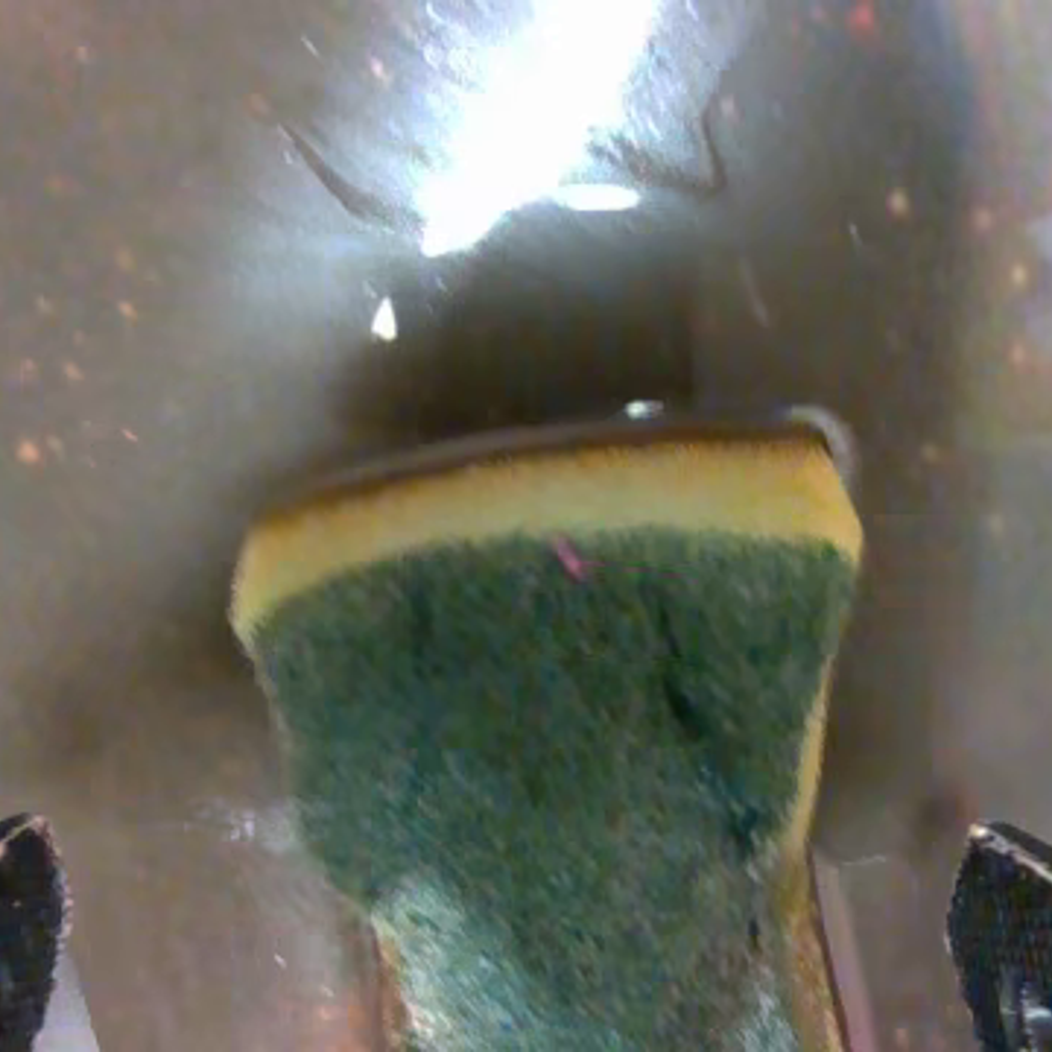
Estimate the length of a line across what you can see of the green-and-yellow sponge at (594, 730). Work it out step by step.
Physical size ≈ 4.9 cm
Edge pixels: (279, 730), (825, 730)
Apparent size = 825 - 279 = 546 px
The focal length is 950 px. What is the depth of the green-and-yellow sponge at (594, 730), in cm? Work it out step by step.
Depth = focal length · physical size / apparent size = 950 · 4.9 / 546 = 8.5 cm
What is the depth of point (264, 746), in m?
0.10
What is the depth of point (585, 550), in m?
0.08
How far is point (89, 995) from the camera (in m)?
0.11
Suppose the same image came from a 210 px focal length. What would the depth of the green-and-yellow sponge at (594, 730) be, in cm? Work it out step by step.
Depth = focal length · physical size / apparent size = 210 · 4.9 / 546 = 1.9 cm
